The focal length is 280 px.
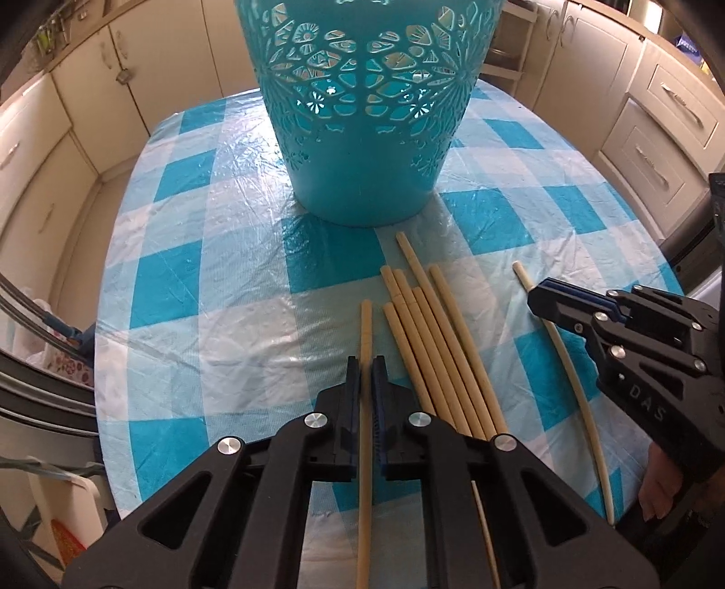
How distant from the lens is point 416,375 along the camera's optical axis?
0.125 metres

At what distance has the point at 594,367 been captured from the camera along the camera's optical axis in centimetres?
12.5

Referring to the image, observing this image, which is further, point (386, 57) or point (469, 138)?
point (469, 138)

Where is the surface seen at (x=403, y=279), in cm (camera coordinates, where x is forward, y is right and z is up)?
(14.9, 2.3, 0.8)

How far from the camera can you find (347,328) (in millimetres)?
139

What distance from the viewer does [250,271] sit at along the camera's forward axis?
15.3 centimetres

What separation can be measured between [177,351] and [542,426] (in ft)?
0.661

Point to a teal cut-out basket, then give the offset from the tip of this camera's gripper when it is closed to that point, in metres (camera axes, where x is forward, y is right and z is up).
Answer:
(367, 113), offset (-0.036, 0.003, 0.107)

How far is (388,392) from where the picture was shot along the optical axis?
0.095 m

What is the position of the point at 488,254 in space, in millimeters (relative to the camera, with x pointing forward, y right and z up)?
(162, 81, 25)

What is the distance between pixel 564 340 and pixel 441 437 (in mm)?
122

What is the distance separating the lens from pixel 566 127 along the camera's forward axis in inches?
23.85

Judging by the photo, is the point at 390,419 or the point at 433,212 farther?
the point at 433,212

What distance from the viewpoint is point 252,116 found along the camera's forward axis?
0.233m

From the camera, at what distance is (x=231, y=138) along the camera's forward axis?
0.705 ft

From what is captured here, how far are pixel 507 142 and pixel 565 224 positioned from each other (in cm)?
11.1

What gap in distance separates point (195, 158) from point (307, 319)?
0.197 m

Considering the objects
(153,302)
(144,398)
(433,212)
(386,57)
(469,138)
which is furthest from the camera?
(469,138)
